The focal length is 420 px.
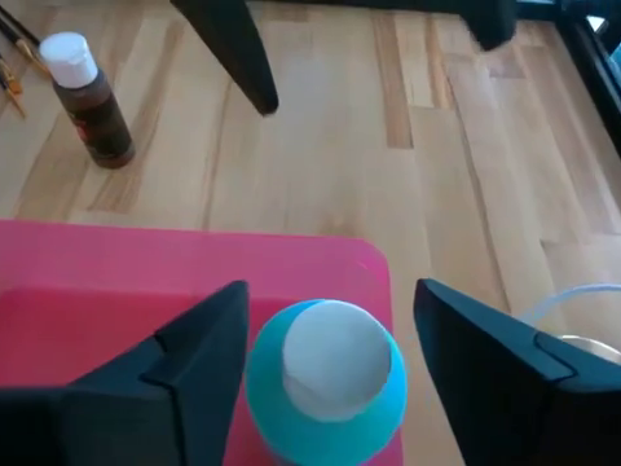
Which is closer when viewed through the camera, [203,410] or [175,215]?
[203,410]

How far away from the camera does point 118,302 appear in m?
0.272

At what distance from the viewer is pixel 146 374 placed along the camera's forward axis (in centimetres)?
6.0

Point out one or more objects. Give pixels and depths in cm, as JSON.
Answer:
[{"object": "pink tray", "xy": [136, 280], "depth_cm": 26.7}]

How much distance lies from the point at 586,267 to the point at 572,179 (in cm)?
8.4

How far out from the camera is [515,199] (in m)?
0.339

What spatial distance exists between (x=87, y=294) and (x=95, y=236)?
63 mm

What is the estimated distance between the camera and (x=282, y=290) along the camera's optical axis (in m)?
0.270

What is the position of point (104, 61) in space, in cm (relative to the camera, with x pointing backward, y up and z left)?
(-38.9, 16.2, 19.5)

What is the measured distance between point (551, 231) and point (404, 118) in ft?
0.500

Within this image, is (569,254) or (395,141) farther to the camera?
(395,141)

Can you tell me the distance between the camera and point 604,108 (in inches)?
15.57

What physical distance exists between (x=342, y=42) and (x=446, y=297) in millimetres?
396

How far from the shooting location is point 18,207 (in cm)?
30.2

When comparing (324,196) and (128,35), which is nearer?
(324,196)

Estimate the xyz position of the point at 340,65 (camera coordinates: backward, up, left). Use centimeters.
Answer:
(-41.0, 16.3, -2.9)

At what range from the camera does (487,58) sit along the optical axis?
16.97 inches

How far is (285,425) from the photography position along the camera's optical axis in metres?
0.115
